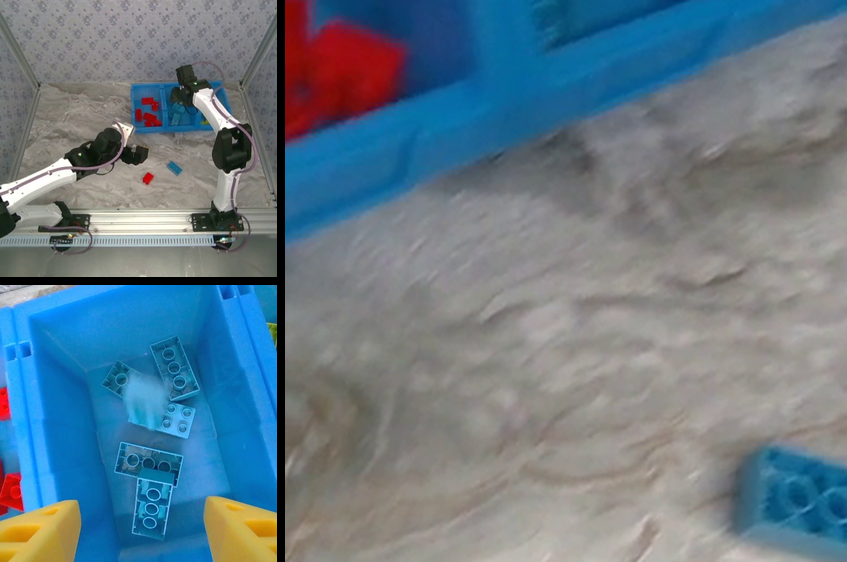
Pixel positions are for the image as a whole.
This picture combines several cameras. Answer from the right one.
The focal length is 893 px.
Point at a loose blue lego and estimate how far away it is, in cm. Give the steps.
Pixel: (827, 508)
Edges: (816, 556), (840, 464)
Size in the image = √((840 − 816)² + (556 − 464)²) = 95 px
True size ≈ 3.5 cm
Distance from the camera = focal length × true size / size in the image = 893 × 3.5 / 95 = 32.9 cm
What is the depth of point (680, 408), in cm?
34.7
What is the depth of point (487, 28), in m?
0.300
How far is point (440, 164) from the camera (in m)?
0.330
